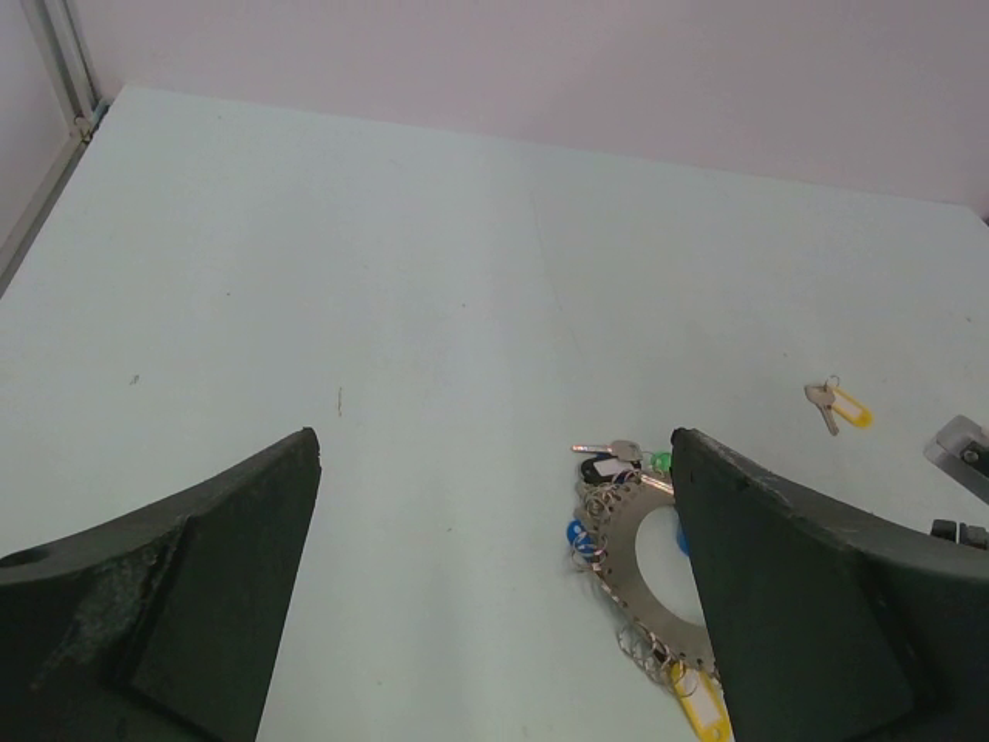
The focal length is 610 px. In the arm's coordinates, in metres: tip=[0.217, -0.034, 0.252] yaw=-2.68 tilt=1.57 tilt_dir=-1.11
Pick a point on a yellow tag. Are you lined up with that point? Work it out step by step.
Yellow tag: at (696, 691)
Going straight down, the gripper lands at: (412, 682)
Gap right in the image: about 0.172 m
Gap up in the image: about 0.002 m
Image right, in the arm's axes = (cos(yaw), sin(yaw)) = (cos(-2.68), sin(-2.68)) = (-0.895, -0.445)
Image up, in the arm's axes = (-sin(yaw), cos(yaw)) = (0.445, -0.895)
Move = gap right * image right + gap up * image up = 0.172 * (-0.895, -0.445) + 0.002 * (0.445, -0.895) = (-0.153, -0.078) m
Target = tip + move = (0.217, -0.034) + (-0.153, -0.078) = (0.064, -0.112) m
Distance to move = sqrt((-0.153)^2 + (-0.078)^2) = 0.172 m
Lined up (within 0.02 m)? 0.172 >= 0.02, so no
